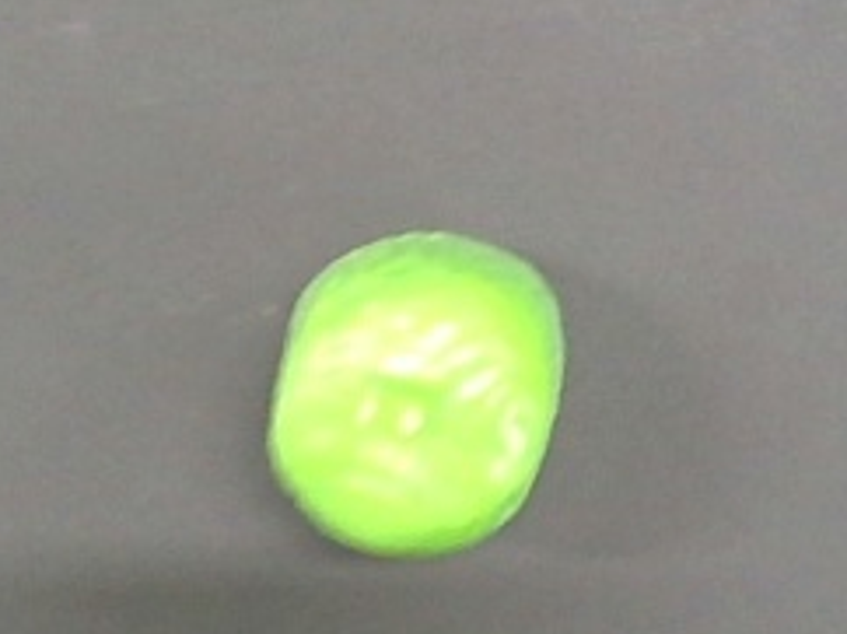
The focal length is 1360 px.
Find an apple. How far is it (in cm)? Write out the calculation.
Location: (421, 394)
Opposite edges: (278, 360), (553, 429)
Apparent span = √((553 - 278)² + (429 - 360)²) = 284 px
Real span ≈ 6.2 cm
Distance from the camera = focal length · real span / apparent span = 1360 · 6.2 / 284 = 29.7 cm
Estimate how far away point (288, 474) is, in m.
0.297
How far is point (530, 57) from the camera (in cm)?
34.3
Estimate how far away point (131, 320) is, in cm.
35.3
